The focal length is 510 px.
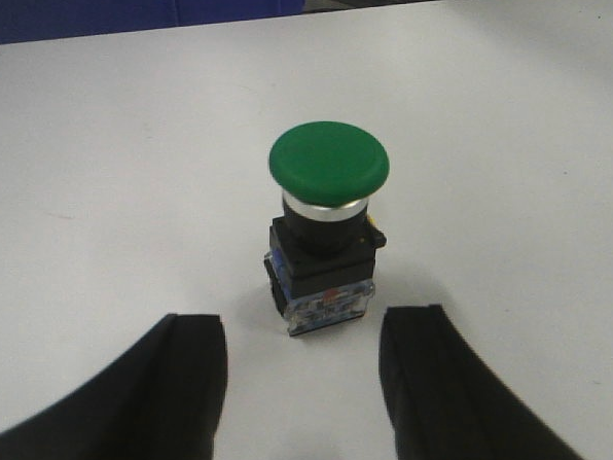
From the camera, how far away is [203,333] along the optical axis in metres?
0.104

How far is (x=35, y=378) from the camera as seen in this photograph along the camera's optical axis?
19.0 cm

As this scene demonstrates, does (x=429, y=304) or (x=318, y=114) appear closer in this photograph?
(x=429, y=304)

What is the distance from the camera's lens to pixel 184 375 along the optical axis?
0.093 m

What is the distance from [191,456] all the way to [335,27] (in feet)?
1.313

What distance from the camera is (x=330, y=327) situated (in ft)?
0.689

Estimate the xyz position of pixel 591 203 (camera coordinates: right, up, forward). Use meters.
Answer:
(0.150, 0.014, 0.271)

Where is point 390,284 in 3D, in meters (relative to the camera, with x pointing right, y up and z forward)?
(0.037, -0.024, 0.227)

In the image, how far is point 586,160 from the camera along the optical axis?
297 millimetres

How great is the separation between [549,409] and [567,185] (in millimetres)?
139

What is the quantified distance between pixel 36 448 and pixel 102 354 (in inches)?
5.60

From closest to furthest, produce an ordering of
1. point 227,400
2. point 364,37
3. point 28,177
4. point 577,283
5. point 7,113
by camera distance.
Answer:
point 227,400
point 577,283
point 28,177
point 7,113
point 364,37

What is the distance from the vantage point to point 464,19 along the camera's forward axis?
440 millimetres

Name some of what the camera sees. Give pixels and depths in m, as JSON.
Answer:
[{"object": "green button", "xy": [326, 235], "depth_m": 0.164}]

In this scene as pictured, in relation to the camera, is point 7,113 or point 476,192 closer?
point 476,192

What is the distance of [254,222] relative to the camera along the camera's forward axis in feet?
0.829

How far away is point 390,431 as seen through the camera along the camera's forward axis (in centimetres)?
18.0

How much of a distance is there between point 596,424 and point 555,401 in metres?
0.014
